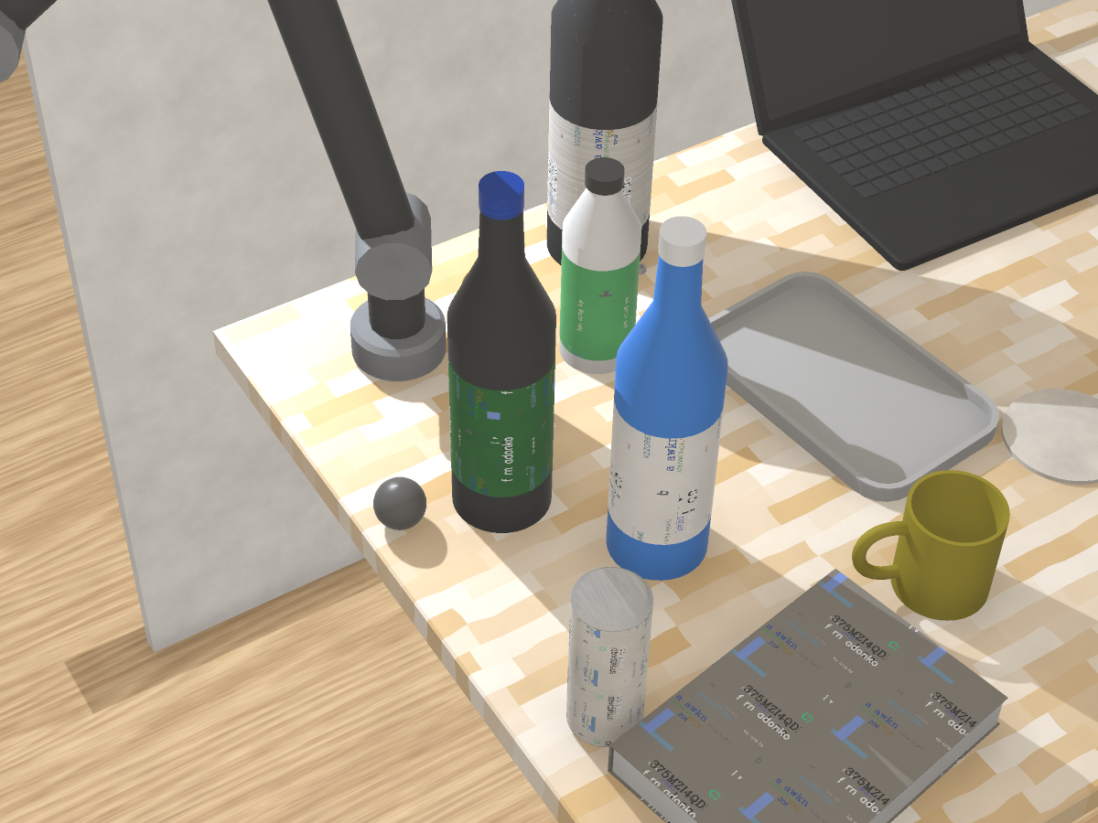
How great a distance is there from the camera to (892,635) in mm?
1354

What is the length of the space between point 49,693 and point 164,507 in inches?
11.71

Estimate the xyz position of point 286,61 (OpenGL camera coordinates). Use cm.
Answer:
(-25.9, 34.6, -192.4)

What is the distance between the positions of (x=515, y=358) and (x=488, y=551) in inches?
7.18

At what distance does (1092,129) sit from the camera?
1.801 m

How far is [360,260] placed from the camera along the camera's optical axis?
1.479 meters

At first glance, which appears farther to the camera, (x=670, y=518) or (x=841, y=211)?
(x=841, y=211)

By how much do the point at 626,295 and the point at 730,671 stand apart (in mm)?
340

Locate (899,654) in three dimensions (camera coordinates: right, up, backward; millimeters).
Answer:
(242, -168, -1342)

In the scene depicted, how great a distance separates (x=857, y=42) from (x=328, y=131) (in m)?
0.622

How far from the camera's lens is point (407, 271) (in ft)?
4.885

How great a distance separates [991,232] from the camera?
1702 mm

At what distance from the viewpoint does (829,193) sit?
1.728 m

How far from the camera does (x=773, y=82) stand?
1781mm

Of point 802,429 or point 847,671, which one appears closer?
point 847,671

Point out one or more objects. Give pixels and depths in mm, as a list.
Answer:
- mug (936, 561): 1363 mm
- ball (400, 503): 1428 mm

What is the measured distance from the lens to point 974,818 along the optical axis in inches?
50.63

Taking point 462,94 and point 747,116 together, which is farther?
point 747,116
